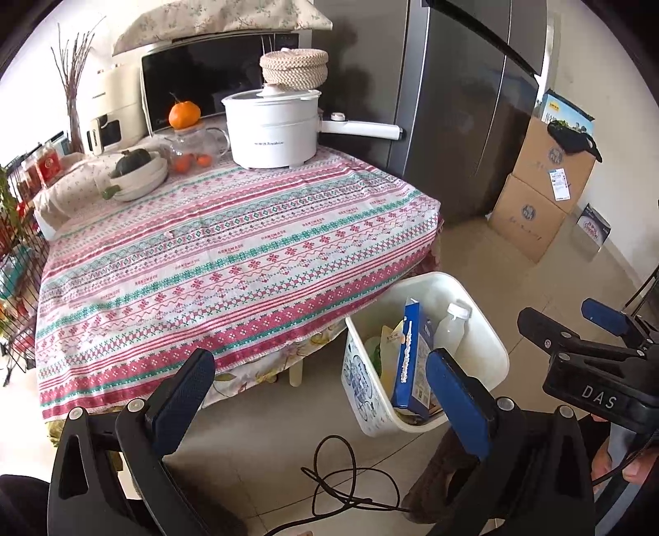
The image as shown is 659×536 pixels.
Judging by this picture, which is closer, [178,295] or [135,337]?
[135,337]

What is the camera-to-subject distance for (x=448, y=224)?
101.0cm

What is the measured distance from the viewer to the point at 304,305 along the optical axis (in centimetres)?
31.4

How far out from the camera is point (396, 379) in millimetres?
307

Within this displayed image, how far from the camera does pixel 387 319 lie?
0.446 metres

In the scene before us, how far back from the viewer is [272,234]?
0.401 meters

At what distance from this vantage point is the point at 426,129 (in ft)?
1.814

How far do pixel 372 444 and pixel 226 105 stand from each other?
31.90 inches

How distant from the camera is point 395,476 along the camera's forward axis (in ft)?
1.358

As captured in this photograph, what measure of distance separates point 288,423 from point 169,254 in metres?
0.409

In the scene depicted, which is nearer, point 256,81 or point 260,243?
point 260,243

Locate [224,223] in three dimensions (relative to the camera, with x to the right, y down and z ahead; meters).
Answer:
(-0.171, -0.096, 0.419)

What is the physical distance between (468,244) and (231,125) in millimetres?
961

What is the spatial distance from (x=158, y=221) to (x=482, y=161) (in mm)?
1054

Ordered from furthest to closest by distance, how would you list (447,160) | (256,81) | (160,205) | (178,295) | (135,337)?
1. (447,160)
2. (256,81)
3. (160,205)
4. (178,295)
5. (135,337)

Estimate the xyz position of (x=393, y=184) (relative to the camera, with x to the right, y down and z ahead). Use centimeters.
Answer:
(16.0, -21.1, 53.0)

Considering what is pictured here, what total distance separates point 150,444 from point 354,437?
0.534 meters

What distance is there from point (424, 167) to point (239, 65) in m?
0.607

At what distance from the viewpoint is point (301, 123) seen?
1.589 ft

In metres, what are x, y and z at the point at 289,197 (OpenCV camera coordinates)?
(-0.064, -0.158, 0.478)

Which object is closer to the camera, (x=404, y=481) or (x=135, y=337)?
(x=135, y=337)

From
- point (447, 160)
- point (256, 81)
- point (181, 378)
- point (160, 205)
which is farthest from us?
point (447, 160)

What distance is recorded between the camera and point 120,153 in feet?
1.666
